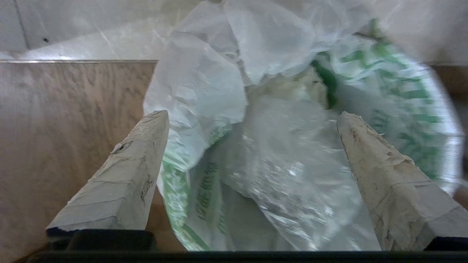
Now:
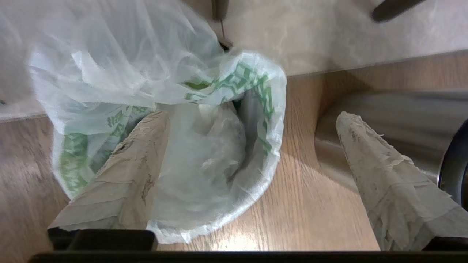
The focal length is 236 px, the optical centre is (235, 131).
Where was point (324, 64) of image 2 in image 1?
[435, 54]
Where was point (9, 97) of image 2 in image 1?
[54, 34]
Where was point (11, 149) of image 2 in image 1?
[57, 94]
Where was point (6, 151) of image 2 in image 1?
[52, 95]
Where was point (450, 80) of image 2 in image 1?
out of view
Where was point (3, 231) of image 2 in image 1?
[51, 172]
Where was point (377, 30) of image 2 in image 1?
out of view
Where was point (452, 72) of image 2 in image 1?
out of view
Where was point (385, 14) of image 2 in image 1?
out of view
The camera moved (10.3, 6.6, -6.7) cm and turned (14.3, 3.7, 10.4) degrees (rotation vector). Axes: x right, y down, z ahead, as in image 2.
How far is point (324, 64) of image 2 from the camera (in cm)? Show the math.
In image 1: (435, 54)
Lens distortion: small
With the camera's turn undone = (435, 54) rotated by (-14.3, -3.7, -10.4) degrees = (389, 88)
Shift in x = 389 − 324 = 65 px
Pixels from centre = 389 − 235 = 154 px
Depth = (focal length × move right − pixels from centre × move ahead) ÷ shift = (236 × 10.3 − 154 × (-6.7)) ÷ 65 = (2430.8 − (-1031.8)) ÷ 65 = 3462.6 ÷ 65 = 53.3 cm
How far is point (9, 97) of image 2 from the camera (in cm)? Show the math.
In image 1: (54, 34)
Lens distortion: small
With the camera's turn undone = (54, 34) rotated by (-14.3, -3.7, -10.4) degrees = (29, 129)
Shift in y = 129 − 97 = 32 px
Pixels from centre = 129 − 131 = -2 px
Depth = (focal length × move down − pixels from centre × move ahead) ÷ shift = (236 × 6.6 − (-2) × (-6.7)) ÷ 32 = (1557.6 − 13.4) ÷ 32 = 1544.2 ÷ 32 = 48.3 cm
